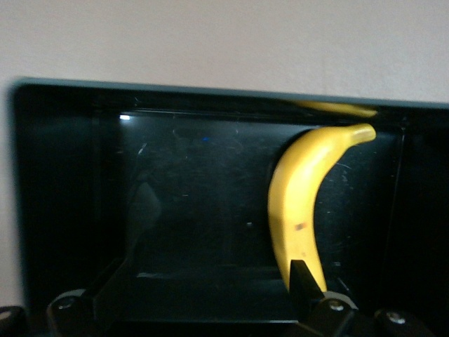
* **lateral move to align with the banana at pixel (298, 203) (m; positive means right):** +0.070
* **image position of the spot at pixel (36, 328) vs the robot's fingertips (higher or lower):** lower
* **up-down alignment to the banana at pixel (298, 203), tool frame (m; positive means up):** +0.029
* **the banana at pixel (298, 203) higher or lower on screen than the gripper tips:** higher
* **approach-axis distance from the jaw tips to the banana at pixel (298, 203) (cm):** 6.7
